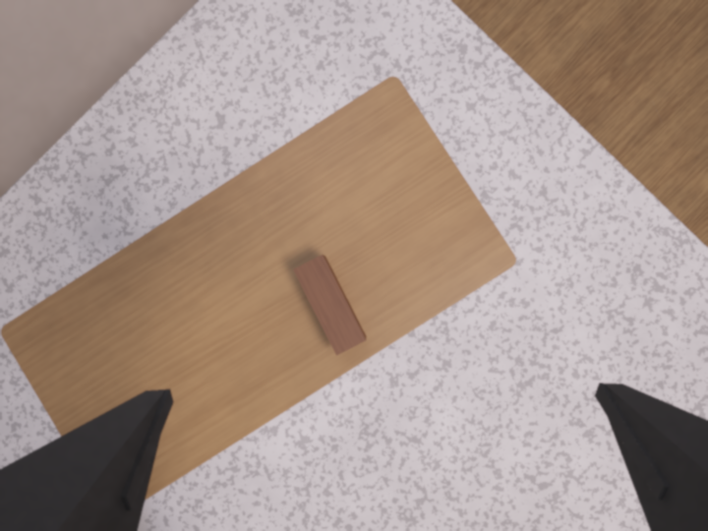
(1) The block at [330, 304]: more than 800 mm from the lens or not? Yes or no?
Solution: no
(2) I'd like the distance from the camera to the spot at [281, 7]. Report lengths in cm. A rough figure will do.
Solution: 45 cm
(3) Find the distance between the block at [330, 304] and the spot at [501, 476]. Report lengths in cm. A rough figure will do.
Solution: 22 cm
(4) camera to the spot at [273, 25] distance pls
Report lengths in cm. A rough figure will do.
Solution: 45 cm
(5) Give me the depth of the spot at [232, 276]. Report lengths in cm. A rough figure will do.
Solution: 45 cm
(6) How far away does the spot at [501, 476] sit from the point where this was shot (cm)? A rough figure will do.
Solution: 44 cm
